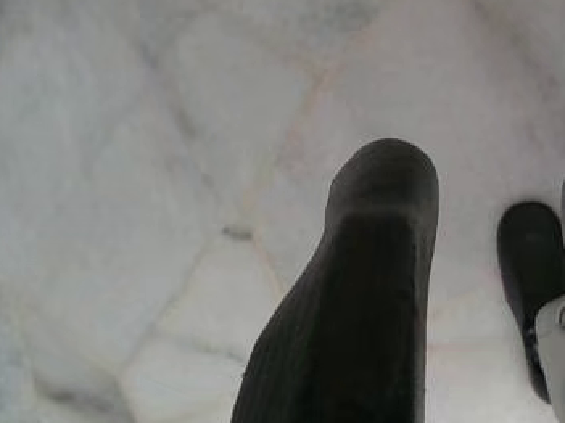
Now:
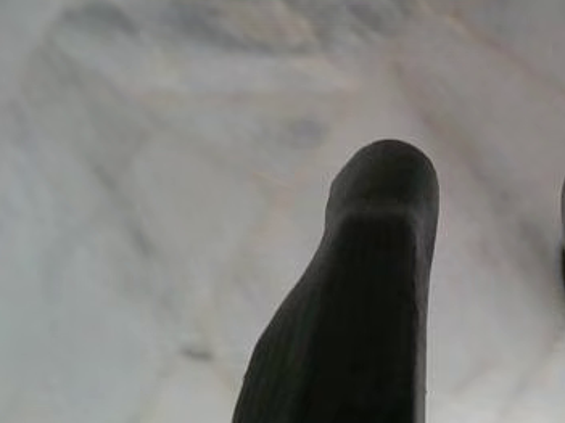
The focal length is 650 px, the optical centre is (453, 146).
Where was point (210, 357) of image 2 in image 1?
[251, 238]
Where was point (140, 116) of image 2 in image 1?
out of view
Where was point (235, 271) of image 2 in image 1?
[279, 151]
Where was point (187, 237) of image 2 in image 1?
[231, 117]
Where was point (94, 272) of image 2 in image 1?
[134, 152]
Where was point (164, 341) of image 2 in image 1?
[205, 221]
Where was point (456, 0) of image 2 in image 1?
out of view
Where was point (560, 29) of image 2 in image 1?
out of view
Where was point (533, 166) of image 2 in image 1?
out of view
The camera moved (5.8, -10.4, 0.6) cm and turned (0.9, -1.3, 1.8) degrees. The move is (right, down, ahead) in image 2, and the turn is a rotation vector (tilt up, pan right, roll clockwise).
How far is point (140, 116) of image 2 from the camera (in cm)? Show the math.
Match in image 1: out of view, so can't triangulate
Estimated depth ≈ 66.0 cm
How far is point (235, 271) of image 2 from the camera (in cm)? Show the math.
Match in image 1: (279, 151)
Lens distortion: small
With the camera's turn undone = (279, 151) rotated by (-0.9, 1.3, -1.8) degrees = (295, 166)
Shift in y = 166 - 271 = -105 px
Pixels from centre = 166 - 146 = 20 px
Depth = (focal length · move down - pixels from centre · move ahead) / shift = (650 · (-10.4) - 20 · 0.6) / (-105) = (-6760 - 12) / (-105) = -6772 / (-105) = 64.5 cm
